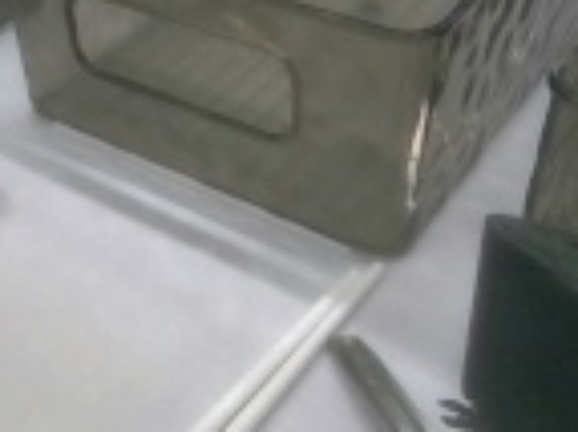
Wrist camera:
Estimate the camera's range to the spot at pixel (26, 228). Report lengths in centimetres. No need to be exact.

About 27 centimetres

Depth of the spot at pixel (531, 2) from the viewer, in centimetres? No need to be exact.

About 28 centimetres

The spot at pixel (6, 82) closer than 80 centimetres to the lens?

Yes

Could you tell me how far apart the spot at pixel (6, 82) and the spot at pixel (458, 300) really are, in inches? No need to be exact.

About 8 inches

